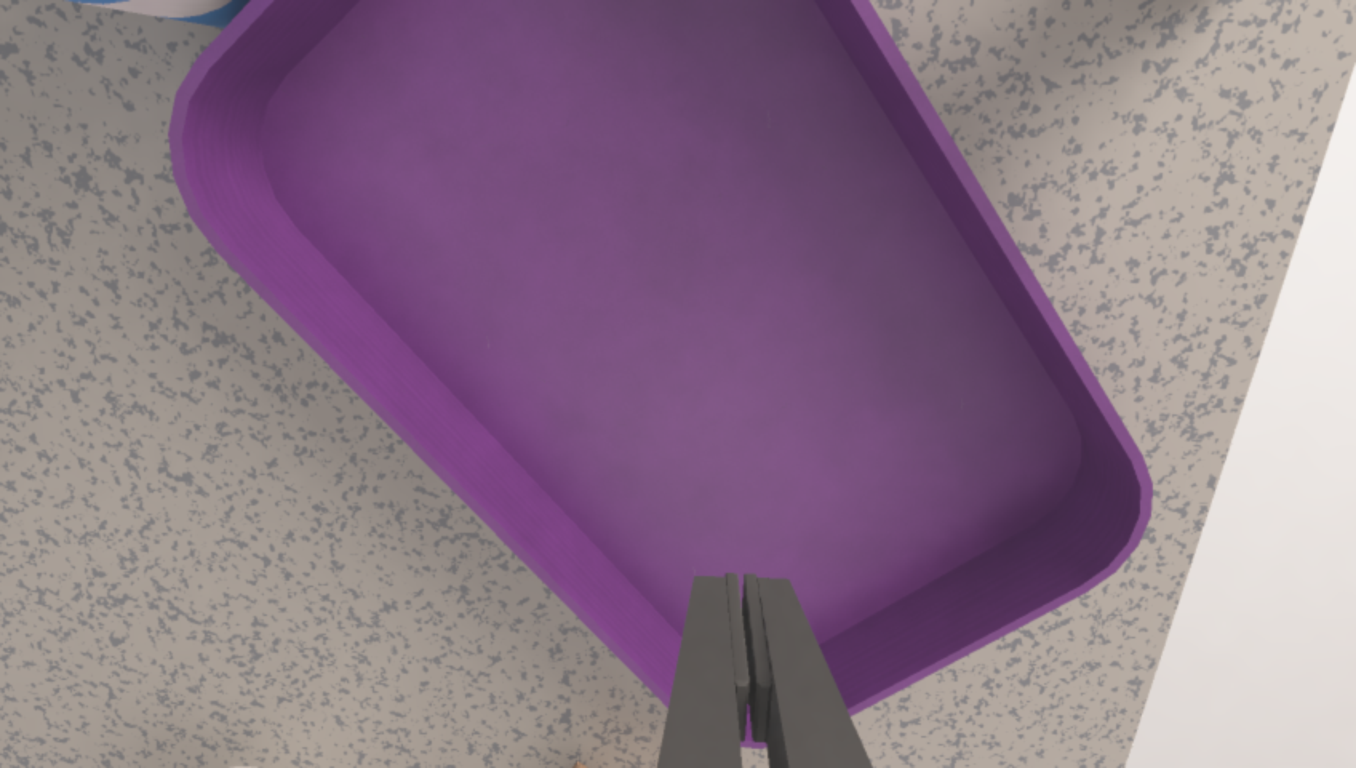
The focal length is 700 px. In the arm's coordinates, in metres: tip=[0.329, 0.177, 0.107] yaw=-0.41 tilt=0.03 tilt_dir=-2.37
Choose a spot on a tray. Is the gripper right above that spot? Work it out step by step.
Tray: at (674, 309)
Spot straight below the gripper: (716, 327)
Offset right in the image: about -0.015 m
Offset up in the image: about 0.005 m
Image right, in the arm's axes = (cos(yaw), sin(yaw)) = (cos(-0.41), sin(-0.41)) = (0.917, -0.399)
Image up, in the arm's axes = (-sin(yaw), cos(yaw)) = (0.399, 0.917)
Move = offset right * image right + offset up * image up = -0.015 * (0.917, -0.399) + 0.005 * (0.399, 0.917) = (-0.012, 0.011) m
Target = tip + move = (0.329, 0.177) + (-0.012, 0.011) = (0.317, 0.188) m
Distance to move = sqrt((-0.012)^2 + 0.011^2) = 0.016 m
Lined up (within 0.02 m)? 0.016 < 0.02, so yes
